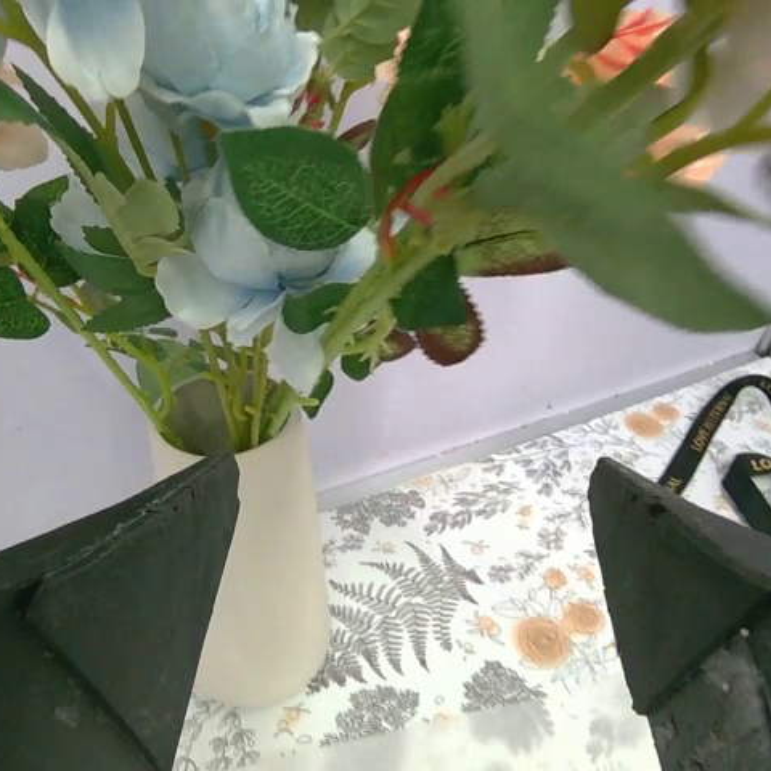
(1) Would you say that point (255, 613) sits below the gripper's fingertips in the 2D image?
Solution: yes
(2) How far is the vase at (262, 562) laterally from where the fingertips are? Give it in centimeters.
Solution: left: 7.9 cm
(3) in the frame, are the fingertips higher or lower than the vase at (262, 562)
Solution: higher
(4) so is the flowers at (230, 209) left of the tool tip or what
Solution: yes
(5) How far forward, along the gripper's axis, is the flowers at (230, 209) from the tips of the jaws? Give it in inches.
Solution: about 2.4 in
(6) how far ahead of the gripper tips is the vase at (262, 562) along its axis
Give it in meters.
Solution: about 0.060 m
